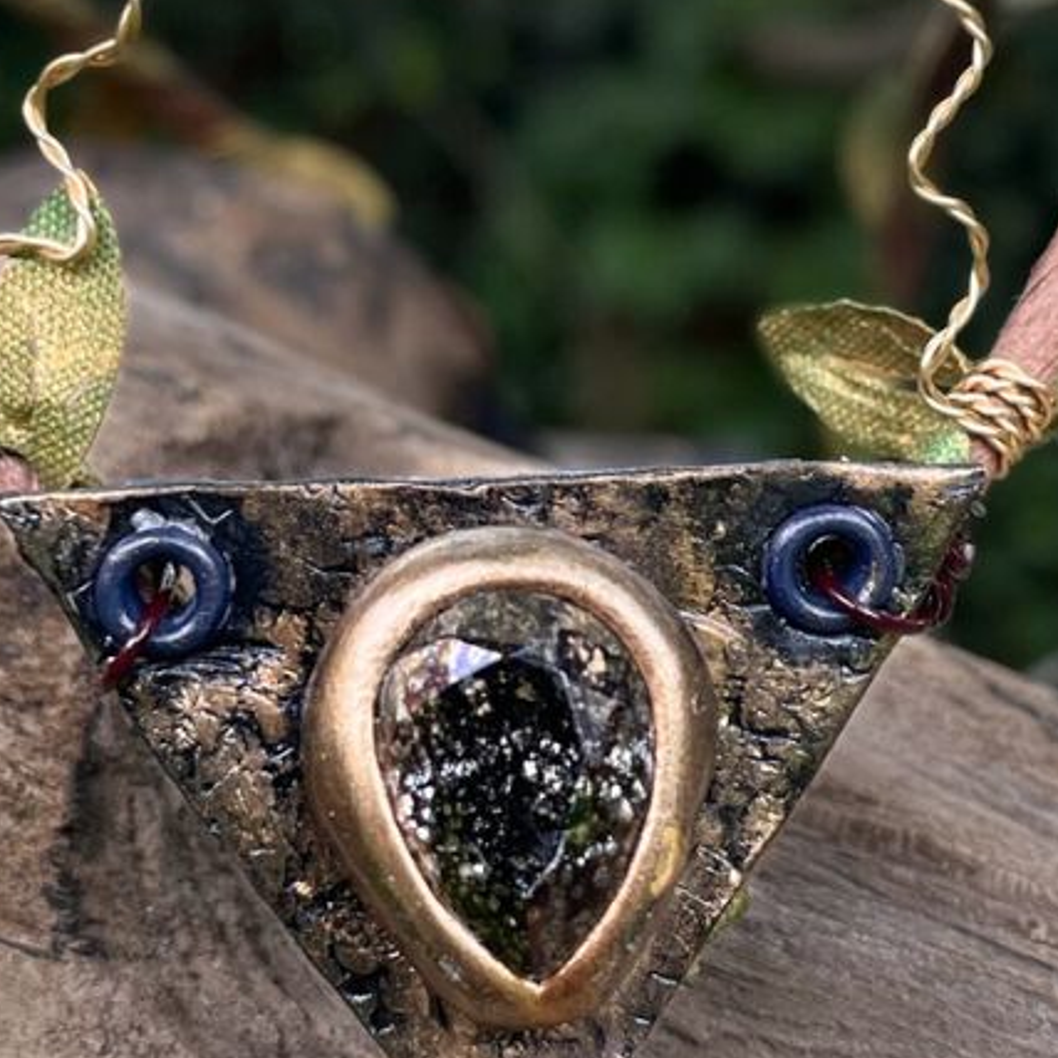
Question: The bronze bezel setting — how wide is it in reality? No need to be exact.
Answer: 22 millimetres

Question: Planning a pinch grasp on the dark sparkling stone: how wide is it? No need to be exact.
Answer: 14 millimetres

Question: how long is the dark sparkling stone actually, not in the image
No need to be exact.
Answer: 21 millimetres

